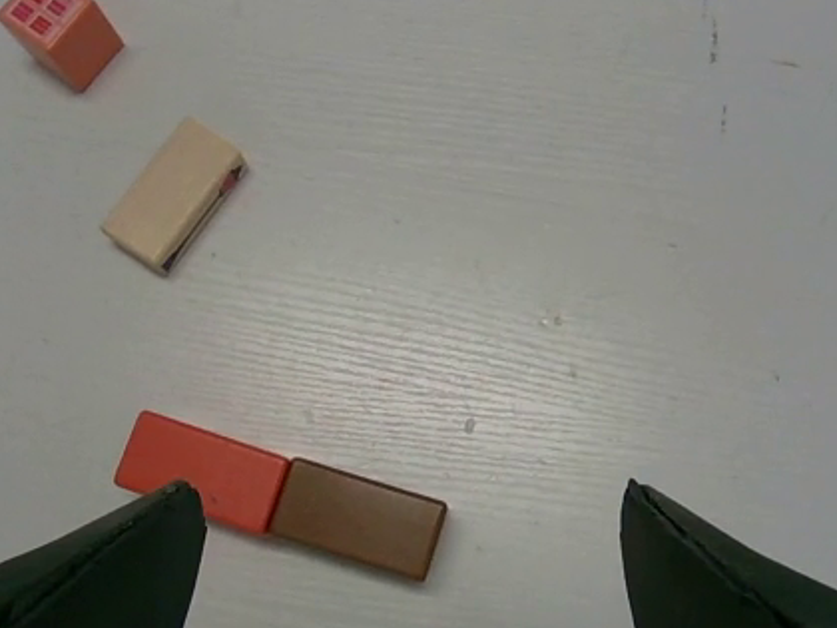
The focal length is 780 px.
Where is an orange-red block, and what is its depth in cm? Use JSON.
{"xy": [236, 475], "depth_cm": 28.3}
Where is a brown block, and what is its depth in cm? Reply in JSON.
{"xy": [369, 523], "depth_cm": 27.8}
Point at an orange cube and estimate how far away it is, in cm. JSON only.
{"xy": [50, 14], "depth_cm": 31.3}
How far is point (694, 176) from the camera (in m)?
0.326
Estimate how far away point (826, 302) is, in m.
0.316
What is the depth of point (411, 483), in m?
0.310
